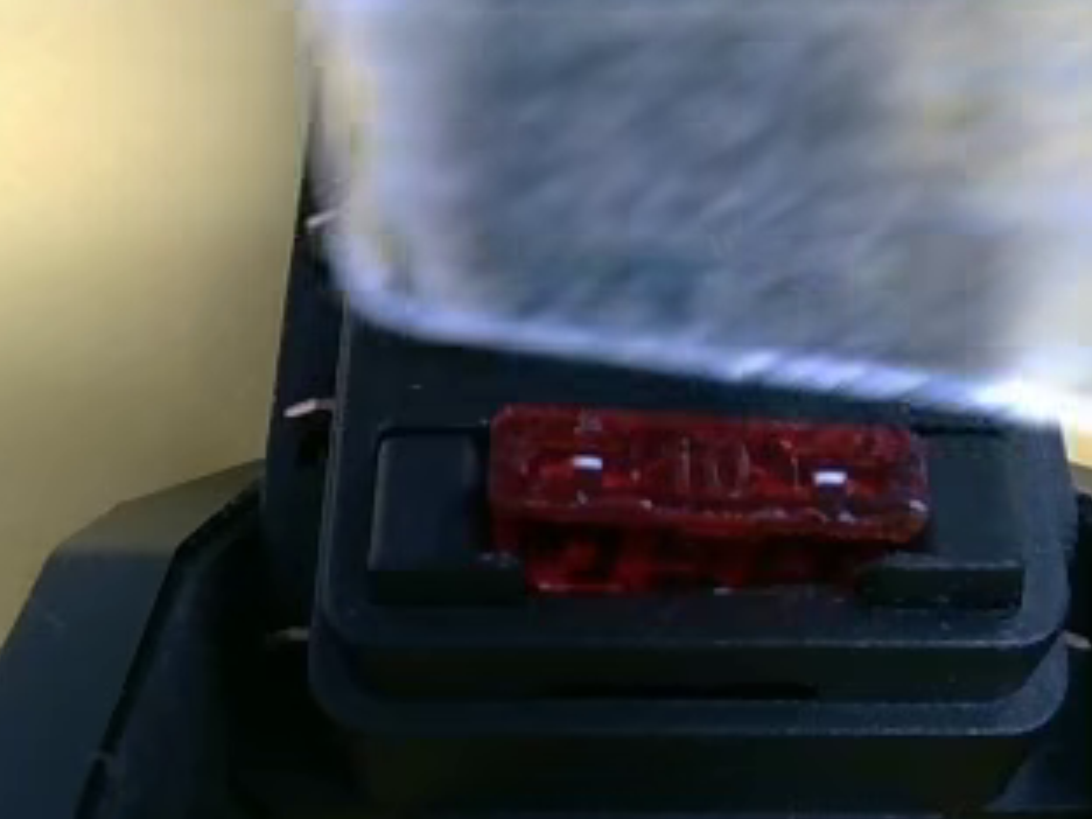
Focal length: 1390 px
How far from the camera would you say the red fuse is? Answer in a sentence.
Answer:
The scene depth at the red fuse is 0.068 metres.
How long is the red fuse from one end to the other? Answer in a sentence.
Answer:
The object referred to as the red fuse is roughly 0.021 metres long.
